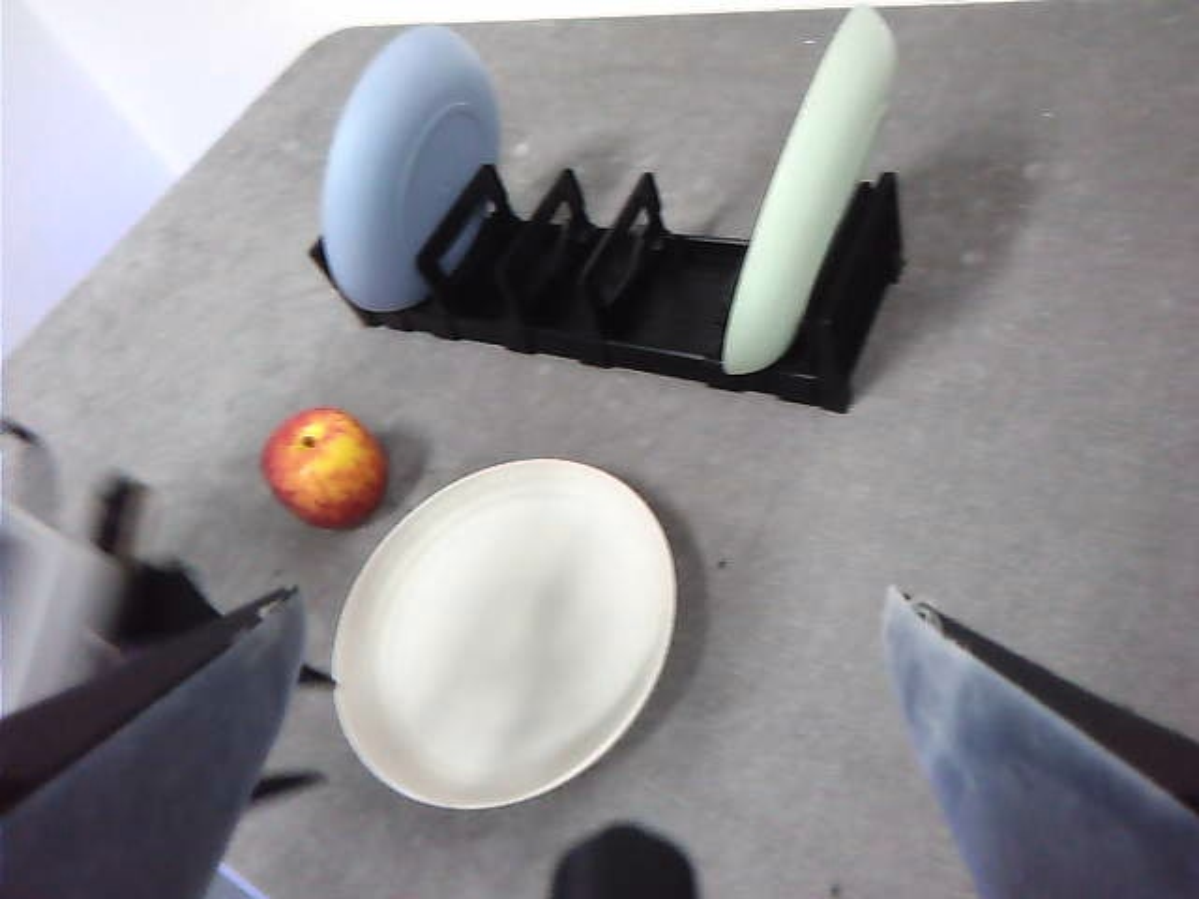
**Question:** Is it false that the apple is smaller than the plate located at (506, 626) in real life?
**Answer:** No.

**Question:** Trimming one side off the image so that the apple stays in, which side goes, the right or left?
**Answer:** Right.

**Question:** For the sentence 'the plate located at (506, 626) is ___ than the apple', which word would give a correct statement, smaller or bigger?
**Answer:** Bigger.

